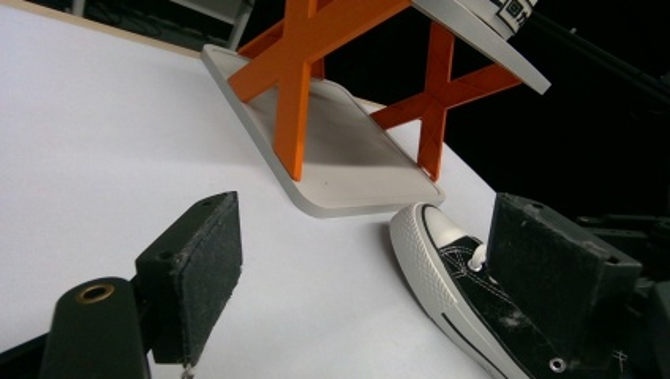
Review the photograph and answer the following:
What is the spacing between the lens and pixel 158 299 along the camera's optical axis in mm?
63

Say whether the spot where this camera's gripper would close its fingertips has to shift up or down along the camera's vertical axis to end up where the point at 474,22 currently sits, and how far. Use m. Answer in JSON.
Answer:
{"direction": "up", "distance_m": 0.108}

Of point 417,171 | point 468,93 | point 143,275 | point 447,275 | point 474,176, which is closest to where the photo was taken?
point 143,275

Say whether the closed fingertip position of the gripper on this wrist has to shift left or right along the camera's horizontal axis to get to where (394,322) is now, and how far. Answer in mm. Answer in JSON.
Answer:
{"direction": "right", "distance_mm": 30}

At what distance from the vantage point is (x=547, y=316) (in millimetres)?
81

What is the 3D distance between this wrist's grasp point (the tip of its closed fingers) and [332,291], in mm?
125

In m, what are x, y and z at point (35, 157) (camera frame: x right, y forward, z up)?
(-0.161, 0.182, 0.018)

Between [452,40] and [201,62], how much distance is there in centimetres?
30.3

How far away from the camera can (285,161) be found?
0.28 meters

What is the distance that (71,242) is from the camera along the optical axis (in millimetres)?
159

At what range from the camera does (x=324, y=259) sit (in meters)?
0.24

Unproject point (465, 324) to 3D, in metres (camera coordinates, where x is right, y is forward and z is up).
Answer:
(0.090, 0.235, -0.093)

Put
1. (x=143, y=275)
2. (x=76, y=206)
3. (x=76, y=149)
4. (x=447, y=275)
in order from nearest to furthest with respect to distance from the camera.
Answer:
1. (x=143, y=275)
2. (x=76, y=206)
3. (x=76, y=149)
4. (x=447, y=275)

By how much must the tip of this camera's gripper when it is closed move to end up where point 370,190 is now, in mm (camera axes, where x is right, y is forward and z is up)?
(25, 227, 7)

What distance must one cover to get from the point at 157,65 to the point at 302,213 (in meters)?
0.20

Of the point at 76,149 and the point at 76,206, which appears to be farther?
the point at 76,149

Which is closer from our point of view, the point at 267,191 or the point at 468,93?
the point at 267,191

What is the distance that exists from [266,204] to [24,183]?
0.440ft

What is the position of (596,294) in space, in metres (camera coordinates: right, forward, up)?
(0.053, 0.069, -0.021)

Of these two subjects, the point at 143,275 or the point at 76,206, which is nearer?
the point at 143,275

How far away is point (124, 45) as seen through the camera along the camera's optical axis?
1.036 feet

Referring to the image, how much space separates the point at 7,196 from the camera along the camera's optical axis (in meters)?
0.16

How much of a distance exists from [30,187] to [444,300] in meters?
0.25

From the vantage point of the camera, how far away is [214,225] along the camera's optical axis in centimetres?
7.8

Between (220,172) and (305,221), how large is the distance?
0.240ft

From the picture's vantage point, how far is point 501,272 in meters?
0.10

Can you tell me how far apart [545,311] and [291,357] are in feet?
0.43
